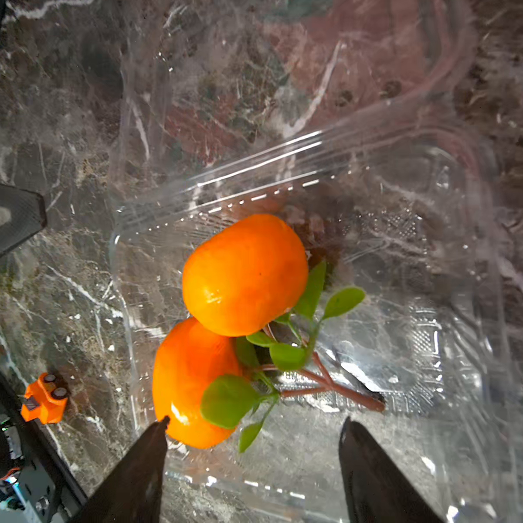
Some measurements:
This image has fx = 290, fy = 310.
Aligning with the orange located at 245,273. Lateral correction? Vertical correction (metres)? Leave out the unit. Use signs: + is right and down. (-0.003, -0.034)
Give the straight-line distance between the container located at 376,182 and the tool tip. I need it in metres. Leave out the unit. 0.121
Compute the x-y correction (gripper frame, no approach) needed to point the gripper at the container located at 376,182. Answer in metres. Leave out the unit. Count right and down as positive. (0.061, -0.059)
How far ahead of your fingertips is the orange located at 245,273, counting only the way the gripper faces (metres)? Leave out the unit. 0.042
